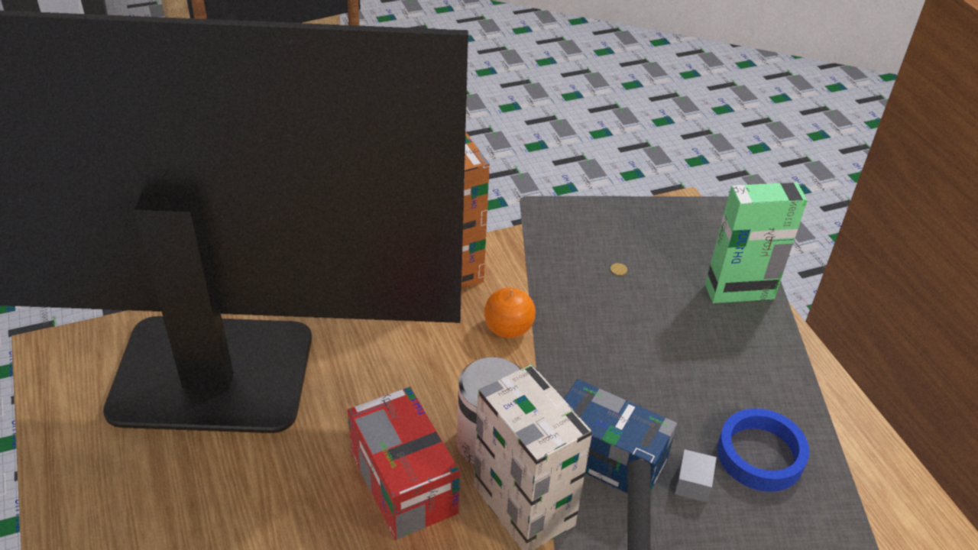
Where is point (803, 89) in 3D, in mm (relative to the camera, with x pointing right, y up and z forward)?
(1079, 636, 3413)

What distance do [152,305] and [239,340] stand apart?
140 mm

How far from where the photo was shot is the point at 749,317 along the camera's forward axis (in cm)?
129.1

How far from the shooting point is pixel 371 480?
105.2cm

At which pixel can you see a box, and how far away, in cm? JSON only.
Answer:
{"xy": [529, 457], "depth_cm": 92.6}

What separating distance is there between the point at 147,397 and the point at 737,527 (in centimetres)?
67.6

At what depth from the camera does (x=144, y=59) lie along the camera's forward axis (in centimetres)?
88.5

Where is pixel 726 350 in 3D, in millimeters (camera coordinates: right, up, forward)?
(298, -94, 1248)

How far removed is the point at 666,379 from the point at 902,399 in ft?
2.15

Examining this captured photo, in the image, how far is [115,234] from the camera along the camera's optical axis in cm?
103.0

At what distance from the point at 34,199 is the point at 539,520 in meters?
0.60

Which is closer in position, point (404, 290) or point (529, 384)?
point (529, 384)

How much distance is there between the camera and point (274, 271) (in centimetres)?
106.3

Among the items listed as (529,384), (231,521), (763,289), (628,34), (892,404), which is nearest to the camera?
(529,384)

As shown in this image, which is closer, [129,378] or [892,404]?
[129,378]

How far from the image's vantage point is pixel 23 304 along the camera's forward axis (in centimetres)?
110.4

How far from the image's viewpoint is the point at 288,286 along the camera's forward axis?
1078mm

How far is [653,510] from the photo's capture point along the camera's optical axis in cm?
107.3
